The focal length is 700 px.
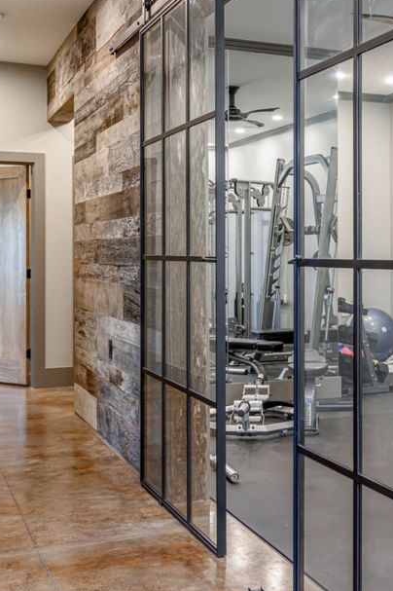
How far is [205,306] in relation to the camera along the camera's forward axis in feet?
9.51

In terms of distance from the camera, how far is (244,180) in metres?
7.69

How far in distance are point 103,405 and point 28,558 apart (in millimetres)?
1781

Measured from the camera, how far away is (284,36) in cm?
565

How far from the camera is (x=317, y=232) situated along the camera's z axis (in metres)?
2.02

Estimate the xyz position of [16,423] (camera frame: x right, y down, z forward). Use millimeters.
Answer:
(-1320, 932, 5101)

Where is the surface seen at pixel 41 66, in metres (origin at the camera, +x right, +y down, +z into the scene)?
(-1.41, -2.08, 6.28)

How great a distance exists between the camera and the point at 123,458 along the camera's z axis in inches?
163

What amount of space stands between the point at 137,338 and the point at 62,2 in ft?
7.99

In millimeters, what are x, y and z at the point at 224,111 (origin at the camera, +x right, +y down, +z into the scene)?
(109, -722, 2720)

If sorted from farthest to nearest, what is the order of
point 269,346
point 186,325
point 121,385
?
point 269,346, point 121,385, point 186,325

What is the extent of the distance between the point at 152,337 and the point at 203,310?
0.61m

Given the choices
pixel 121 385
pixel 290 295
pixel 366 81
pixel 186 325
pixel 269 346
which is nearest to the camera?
pixel 366 81

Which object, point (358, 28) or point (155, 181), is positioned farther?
point (155, 181)

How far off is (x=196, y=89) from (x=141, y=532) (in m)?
1.92

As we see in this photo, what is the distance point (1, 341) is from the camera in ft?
21.9

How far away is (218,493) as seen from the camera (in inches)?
110

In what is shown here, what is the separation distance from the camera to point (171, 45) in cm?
317

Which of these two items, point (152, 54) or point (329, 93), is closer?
point (329, 93)

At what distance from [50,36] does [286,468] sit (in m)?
3.70

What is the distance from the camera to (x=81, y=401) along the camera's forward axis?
16.9 feet

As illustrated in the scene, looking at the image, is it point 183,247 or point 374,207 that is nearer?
point 374,207

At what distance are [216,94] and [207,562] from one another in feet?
5.98
